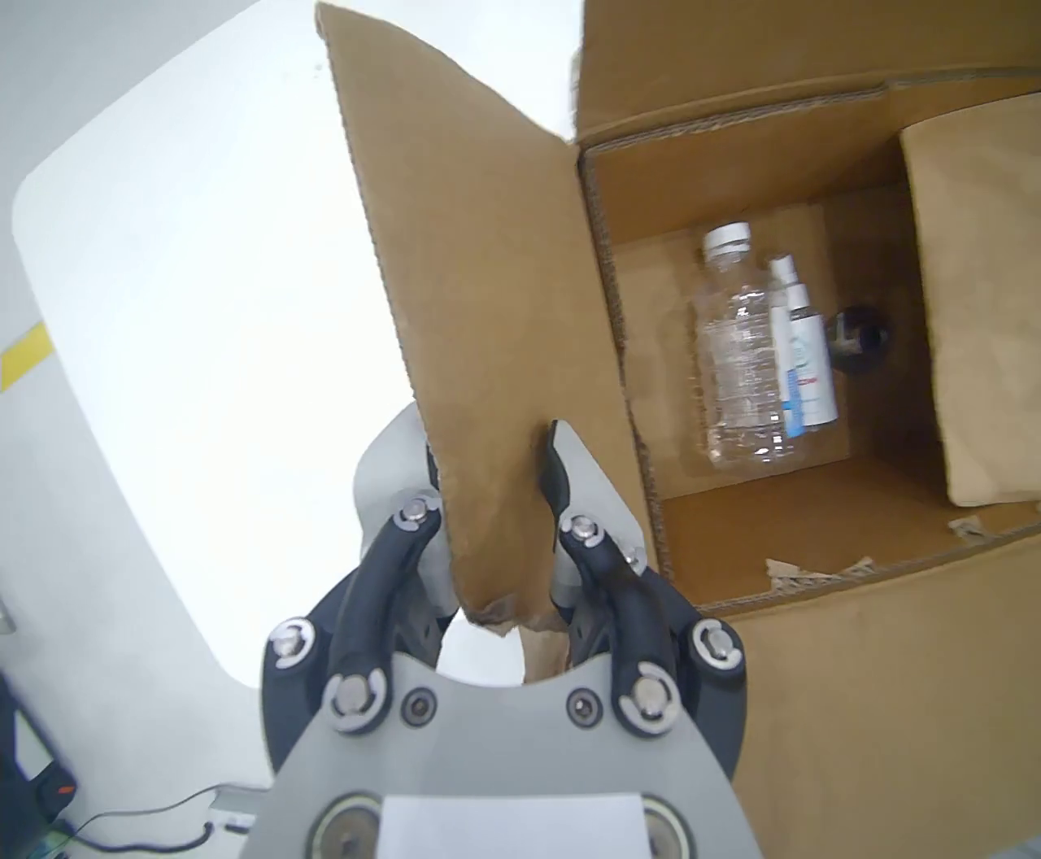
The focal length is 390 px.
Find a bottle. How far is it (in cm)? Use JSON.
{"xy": [807, 326], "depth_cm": 28.1}
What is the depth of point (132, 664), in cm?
107.5
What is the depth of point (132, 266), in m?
0.337
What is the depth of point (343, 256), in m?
0.324
